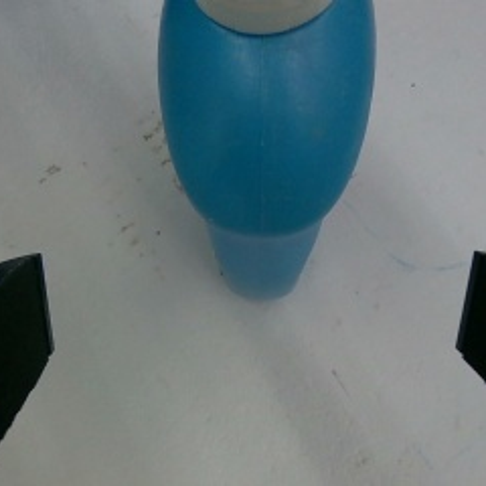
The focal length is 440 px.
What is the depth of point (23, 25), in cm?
31.6
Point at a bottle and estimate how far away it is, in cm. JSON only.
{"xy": [268, 59], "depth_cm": 8.8}
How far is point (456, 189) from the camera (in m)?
0.25
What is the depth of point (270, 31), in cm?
8.6
